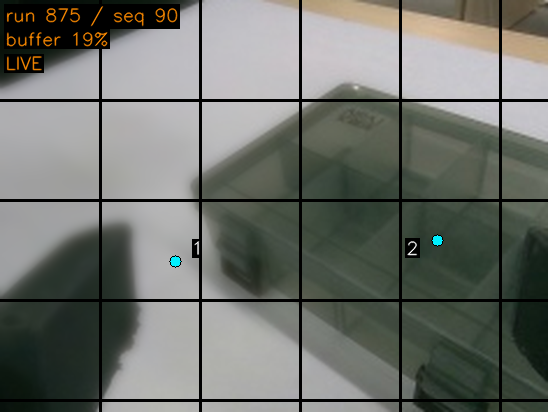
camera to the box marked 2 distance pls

approx. 24.5cm

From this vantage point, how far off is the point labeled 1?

approx. 28.7cm

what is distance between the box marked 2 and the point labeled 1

approx. 14.3cm

